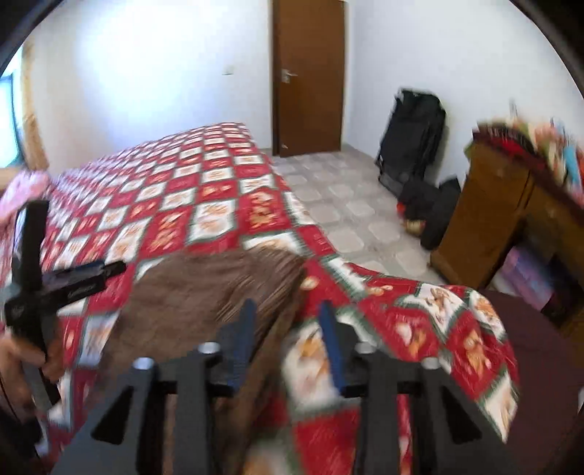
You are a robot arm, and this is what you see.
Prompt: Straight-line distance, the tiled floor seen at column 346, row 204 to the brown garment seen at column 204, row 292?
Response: Looks like 149.1 centimetres.

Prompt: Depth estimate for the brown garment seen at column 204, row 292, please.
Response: Its depth is about 19.3 centimetres.

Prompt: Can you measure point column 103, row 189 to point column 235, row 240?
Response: 63.5 centimetres or so.

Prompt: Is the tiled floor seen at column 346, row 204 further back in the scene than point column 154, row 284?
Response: yes

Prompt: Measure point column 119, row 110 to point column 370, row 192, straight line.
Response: That's roughly 252.4 centimetres.

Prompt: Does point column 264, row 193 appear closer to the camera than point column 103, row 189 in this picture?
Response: yes

